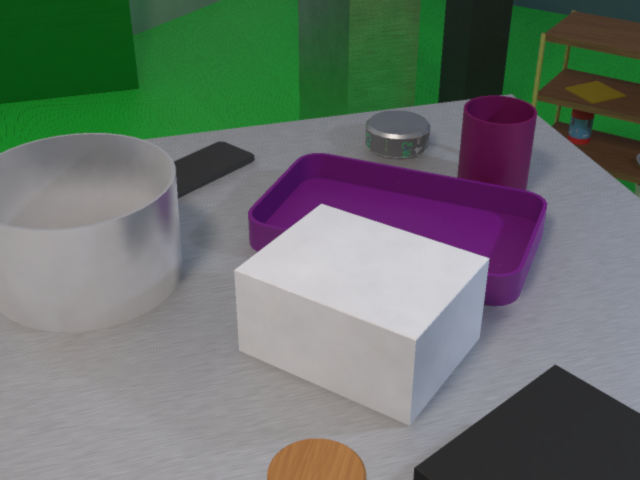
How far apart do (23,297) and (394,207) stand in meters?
0.43

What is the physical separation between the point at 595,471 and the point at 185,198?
23.71 inches

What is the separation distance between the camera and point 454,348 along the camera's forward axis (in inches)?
30.39

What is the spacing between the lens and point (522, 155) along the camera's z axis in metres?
1.02

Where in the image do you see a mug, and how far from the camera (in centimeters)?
[495,142], 100.1 centimeters

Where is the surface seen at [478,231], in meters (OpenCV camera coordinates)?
(0.177, -0.010, 0.986)

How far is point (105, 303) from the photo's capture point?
0.83m

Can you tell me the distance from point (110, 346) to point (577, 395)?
418 millimetres

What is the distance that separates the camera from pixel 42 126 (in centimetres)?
322.2

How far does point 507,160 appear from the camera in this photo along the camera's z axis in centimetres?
101.2

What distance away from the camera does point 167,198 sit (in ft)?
2.75

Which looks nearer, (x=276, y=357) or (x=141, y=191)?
(x=276, y=357)

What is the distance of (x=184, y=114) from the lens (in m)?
3.31

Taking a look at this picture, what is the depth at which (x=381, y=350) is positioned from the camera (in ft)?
2.33

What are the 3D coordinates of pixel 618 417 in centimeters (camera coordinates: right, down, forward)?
(22.4, 13.3, 66.2)

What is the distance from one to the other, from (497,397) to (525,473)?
5.85 inches

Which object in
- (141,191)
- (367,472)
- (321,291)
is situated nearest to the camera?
(367,472)

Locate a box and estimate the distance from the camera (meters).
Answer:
[361, 309], 0.716 meters

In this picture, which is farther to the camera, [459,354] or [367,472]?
[459,354]
